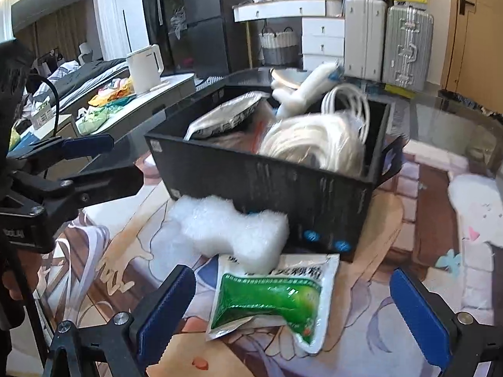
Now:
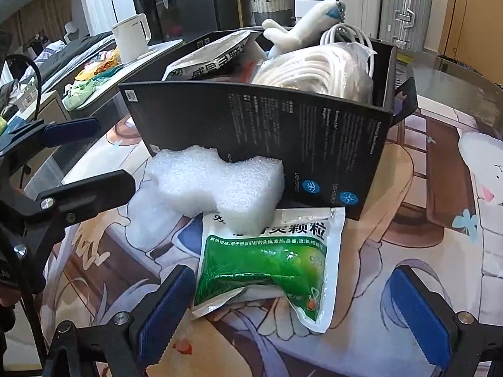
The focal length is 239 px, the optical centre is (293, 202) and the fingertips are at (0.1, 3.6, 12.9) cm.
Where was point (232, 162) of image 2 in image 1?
[246, 213]
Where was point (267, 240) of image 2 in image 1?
[273, 280]
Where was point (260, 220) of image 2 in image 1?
[268, 263]
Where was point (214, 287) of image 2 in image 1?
[228, 315]
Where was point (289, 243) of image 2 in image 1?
[291, 283]
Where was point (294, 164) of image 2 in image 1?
[298, 217]
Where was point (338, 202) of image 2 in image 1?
[334, 249]
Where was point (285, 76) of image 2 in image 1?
[291, 141]
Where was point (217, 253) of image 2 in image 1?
[231, 288]
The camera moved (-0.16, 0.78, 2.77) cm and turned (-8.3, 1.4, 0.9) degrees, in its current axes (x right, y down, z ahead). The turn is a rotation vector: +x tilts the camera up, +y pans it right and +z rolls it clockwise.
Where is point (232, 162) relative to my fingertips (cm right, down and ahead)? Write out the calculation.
In image 1: (246, 213)
Lens distortion: small
Without the rotation = (246, 213) rotated by (8.3, -1.4, -0.9) degrees = (240, 179)
Parallax in y = 179 − 162 = 17 px
Pixels from centre = 179 − 202 = -23 px
Depth = (focal length × move down − pixels from centre × move ahead) / parallax = (239 × 0.78 − (-23) × 2.77) / 17 = (186.42 − (-63.71)) / 17 = 250.13 / 17 = 14.7 cm
Right of the camera ≈ -3.9 cm
Down from the camera ≈ -2.5 cm
From the fingertips = (right, down, depth) − fingertips = (-3.9, -2.5, 14.7) − (0.1, 3.6, 12.9) = (-4.0, -6.1, 1.8) cm
Would closing now pinch that exact spot? no
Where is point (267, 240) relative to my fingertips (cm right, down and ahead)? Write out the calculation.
In image 1: (273, 280)
Lens distortion: small
Without the rotation = (273, 280) rotated by (8.3, -1.4, -0.9) degrees = (269, 244)
Parallax in y = 244 − 240 = 4 px, too small to triangulate
Estimated depth ≈ 11.5 cm
Right of the camera = (x − centre x) × depth / focal length = (267 − 293) × 11.5 / 239 = -1.3 cm
Down from the camera = (y − centre y) × depth / focal length = (240 − 202) × 11.5 / 239 = 1.8 cm
From the fingertips = (right, down, depth) − fingertips = (-1.3, 1.8, 11.5) − (0.1, 3.6, 12.9) = (-1.4, -1.8, -1.4) cm
Would closing now pinch that exact spot? no
